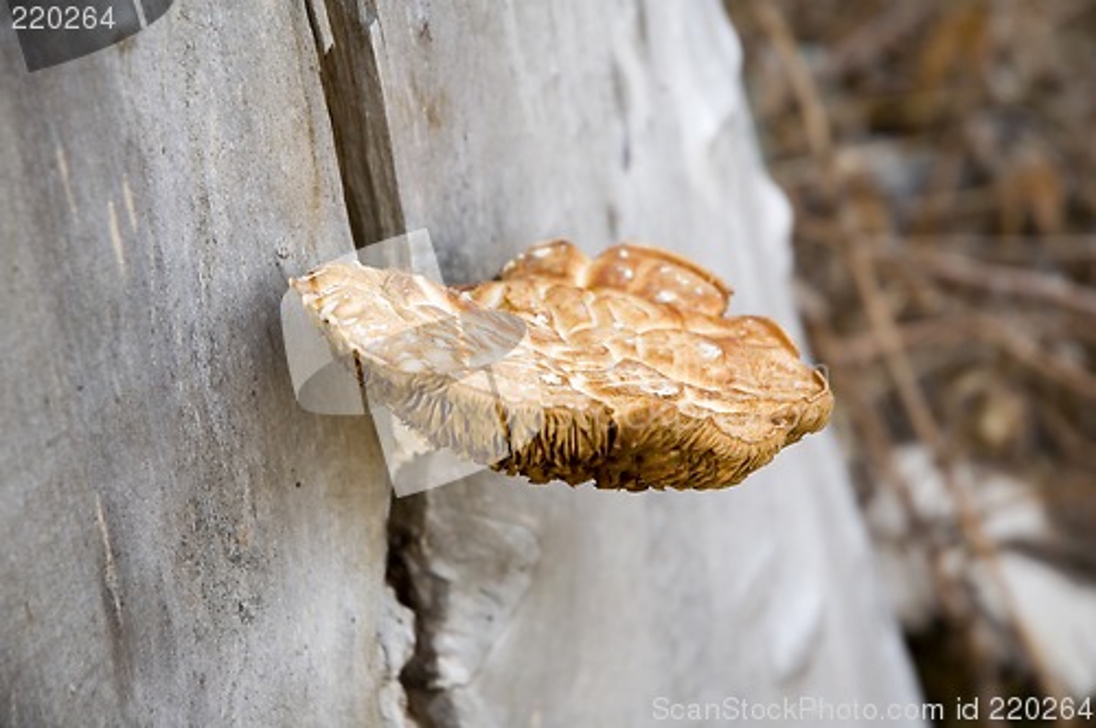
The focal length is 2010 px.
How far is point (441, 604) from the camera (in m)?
0.47
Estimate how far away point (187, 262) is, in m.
0.37
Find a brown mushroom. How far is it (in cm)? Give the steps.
Position in the image: (575, 365)
Endpoints: (307, 308), (829, 408)
Span in pixels = sqrt((829 - 307)^2 + (408 - 308)^2) = 531 px
True span ≈ 10.0 cm
Depth = focal length * true span / span in pixels = 2010 * 10.0 / 531 = 37.9 cm
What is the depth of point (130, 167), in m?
0.36
